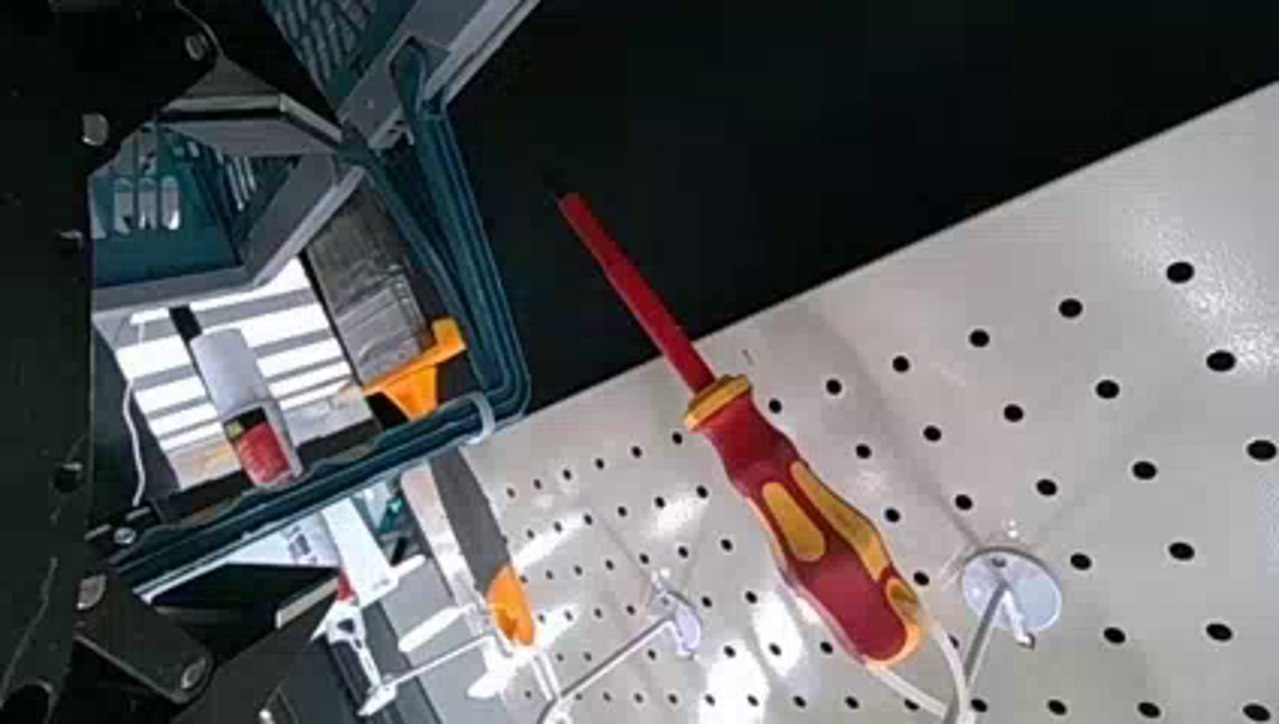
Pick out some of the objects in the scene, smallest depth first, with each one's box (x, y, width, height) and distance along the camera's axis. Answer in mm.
- red and yellow screwdriver: [558, 193, 368, 474], 204 mm
- white pegboard: [468, 87, 811, 637], 221 mm
- metal pegboard hook: [944, 546, 118, 178], 252 mm
- metal pegboard hook: [537, 576, 166, 148], 373 mm

